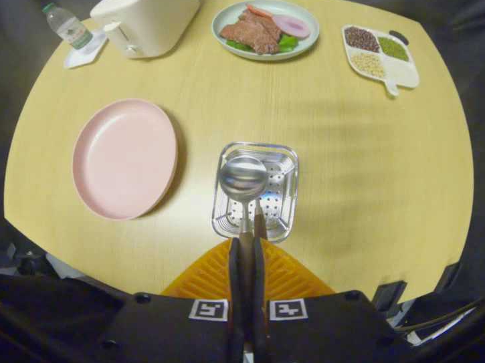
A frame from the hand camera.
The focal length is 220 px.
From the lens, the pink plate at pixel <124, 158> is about 318 millimetres away.
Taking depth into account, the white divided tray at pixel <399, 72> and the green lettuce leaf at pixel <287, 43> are 220 millimetres apart.
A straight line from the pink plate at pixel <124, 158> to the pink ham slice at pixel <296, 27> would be 412 millimetres long.
